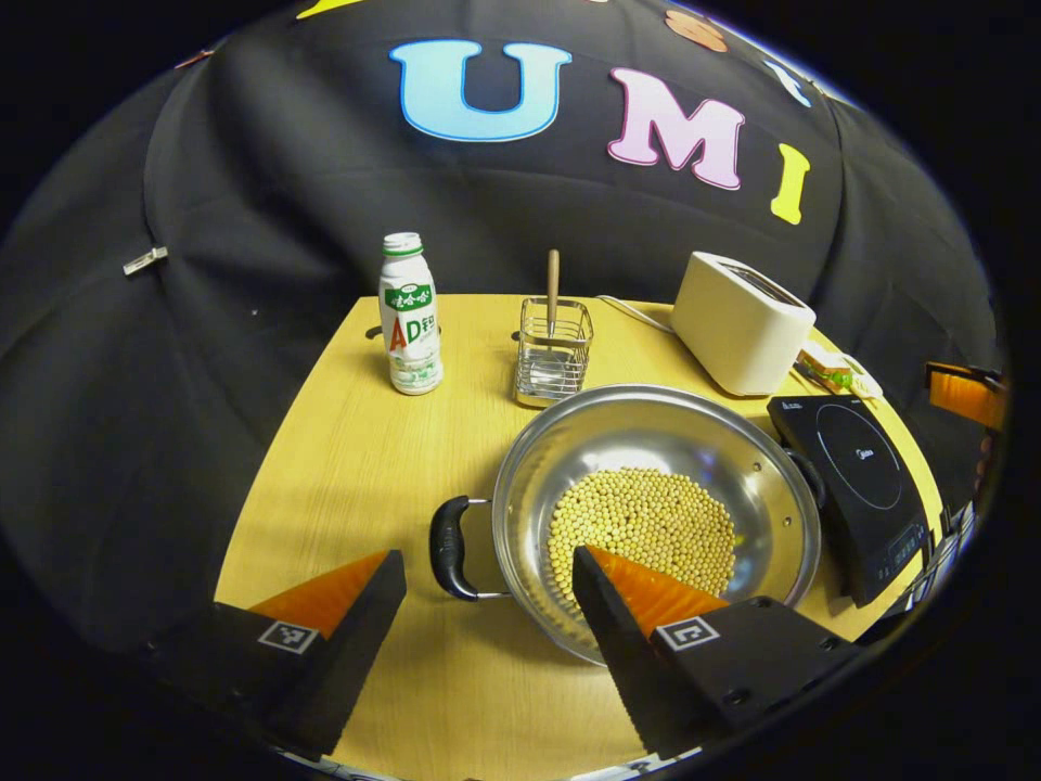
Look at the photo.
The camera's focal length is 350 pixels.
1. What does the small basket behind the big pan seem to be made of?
It seems to be made of metal wire.
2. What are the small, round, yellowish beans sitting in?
The beans are in the large pan with black handles.
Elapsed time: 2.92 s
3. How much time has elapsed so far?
2.92 seconds
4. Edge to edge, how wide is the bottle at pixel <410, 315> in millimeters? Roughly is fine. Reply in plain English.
Probably around 58 mm.
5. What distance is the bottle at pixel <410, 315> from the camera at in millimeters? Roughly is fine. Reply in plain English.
It's 329 mm away.
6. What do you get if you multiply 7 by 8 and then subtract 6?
50
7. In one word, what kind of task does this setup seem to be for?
Cooking
